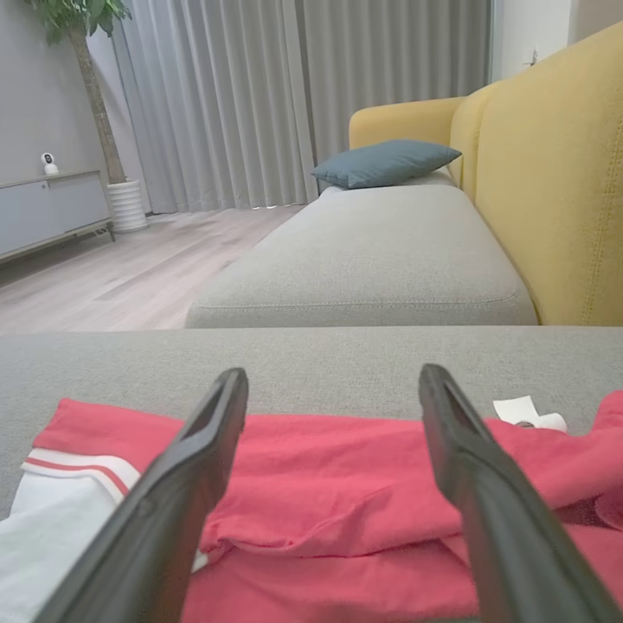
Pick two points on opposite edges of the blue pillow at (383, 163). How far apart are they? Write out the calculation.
Physical size: about 51.8 cm
Edge pixels: (322, 179), (449, 148)
Apparent size = sqrt((449 - 322)^2 + (179 - 148)^2) = 131 px
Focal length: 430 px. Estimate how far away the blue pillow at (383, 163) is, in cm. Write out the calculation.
Depth = focal length * physical size / apparent size = 430 * 51.8 / 131 = 170.0 cm
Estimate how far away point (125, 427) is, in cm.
26.4
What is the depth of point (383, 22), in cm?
307.0
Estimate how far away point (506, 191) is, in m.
0.893
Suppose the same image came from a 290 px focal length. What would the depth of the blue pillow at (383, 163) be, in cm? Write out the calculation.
Depth = focal length * physical size / apparent size = 290 * 51.8 / 131 = 114.7 cm
